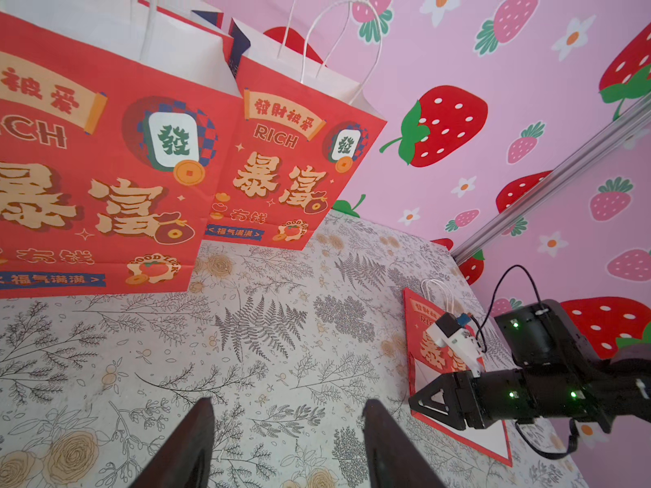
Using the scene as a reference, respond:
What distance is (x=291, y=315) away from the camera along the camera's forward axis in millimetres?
434

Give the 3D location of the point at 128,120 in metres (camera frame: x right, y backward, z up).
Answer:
(-0.135, -0.176, 0.080)

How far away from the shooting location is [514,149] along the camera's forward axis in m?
0.715

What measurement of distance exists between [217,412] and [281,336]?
0.129 metres

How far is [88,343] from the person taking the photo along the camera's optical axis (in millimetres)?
272

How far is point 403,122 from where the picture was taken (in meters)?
0.597

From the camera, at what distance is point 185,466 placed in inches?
2.51

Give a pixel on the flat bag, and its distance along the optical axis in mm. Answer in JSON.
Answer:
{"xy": [495, 441], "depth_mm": 489}

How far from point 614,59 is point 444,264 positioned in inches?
19.40

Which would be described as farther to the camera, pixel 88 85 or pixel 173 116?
pixel 173 116

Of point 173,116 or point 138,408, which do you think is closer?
point 173,116

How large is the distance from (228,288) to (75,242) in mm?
205

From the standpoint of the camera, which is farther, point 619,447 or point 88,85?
point 619,447

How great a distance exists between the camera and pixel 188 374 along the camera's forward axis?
0.307 metres

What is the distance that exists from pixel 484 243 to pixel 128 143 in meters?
0.966

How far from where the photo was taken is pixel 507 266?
33.10 inches

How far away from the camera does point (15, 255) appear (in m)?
0.214

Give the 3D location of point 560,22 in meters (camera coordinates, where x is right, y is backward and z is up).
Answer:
(0.400, -0.531, 0.356)
